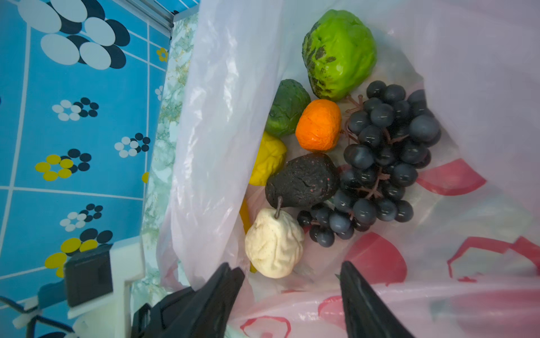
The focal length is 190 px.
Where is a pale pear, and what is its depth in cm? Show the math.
Pixel: (273, 242)
Edges: (249, 228), (300, 258)
Size in pixels = √((300 − 249)² + (258 − 228)²) = 59 px
Real size ≈ 5.9 cm
Distance = focal length × real size / size in pixels = 190 × 5.9 / 59 = 19.0 cm
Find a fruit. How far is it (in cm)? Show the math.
Pixel: (318, 125)
Edges: (298, 121), (340, 129)
Size in pixels = √((340 − 298)² + (129 − 121)²) = 43 px
Real size ≈ 4.1 cm
Distance = focal length × real size / size in pixels = 190 × 4.1 / 43 = 18.1 cm
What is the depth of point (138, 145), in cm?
46.7
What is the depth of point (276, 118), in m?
0.187
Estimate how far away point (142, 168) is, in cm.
47.6
